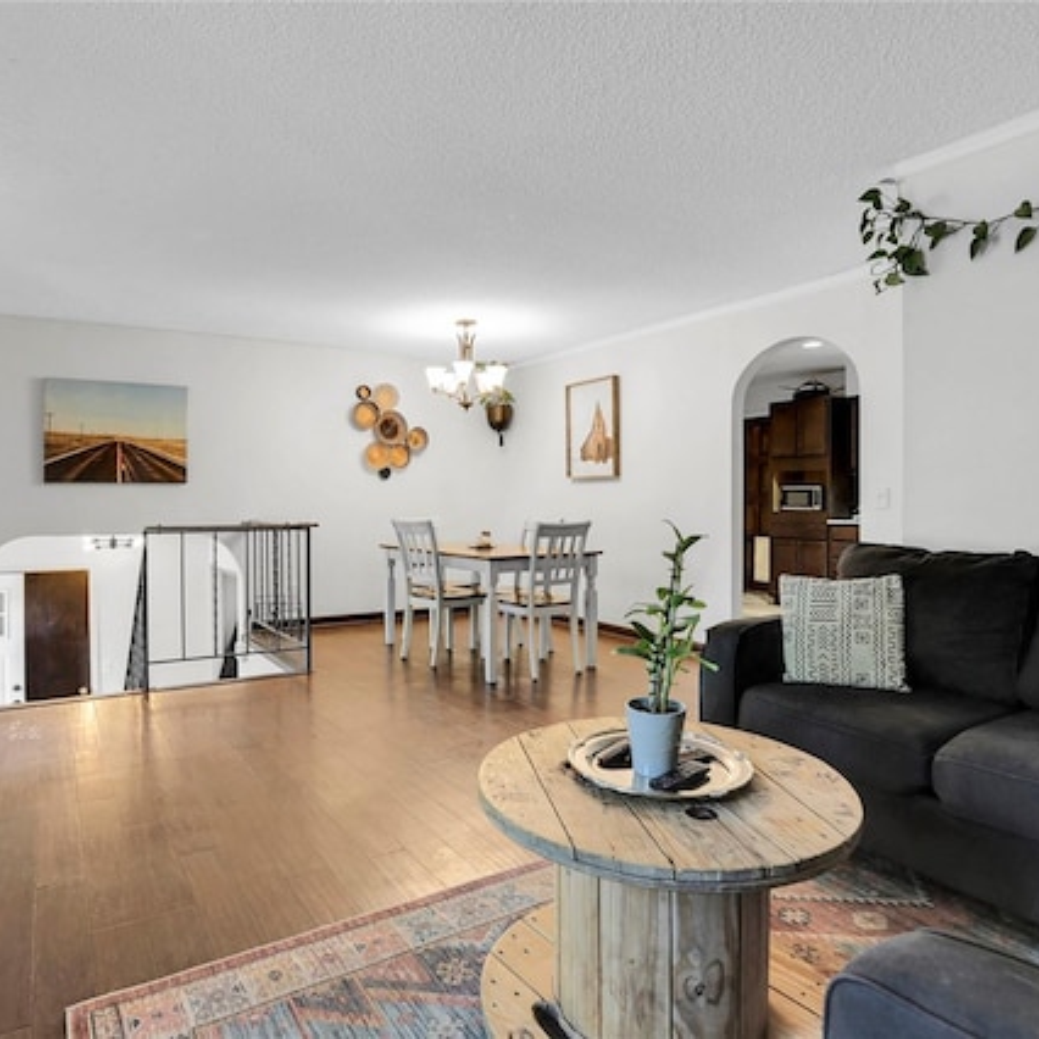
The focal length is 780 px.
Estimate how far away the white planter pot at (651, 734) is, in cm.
158.0
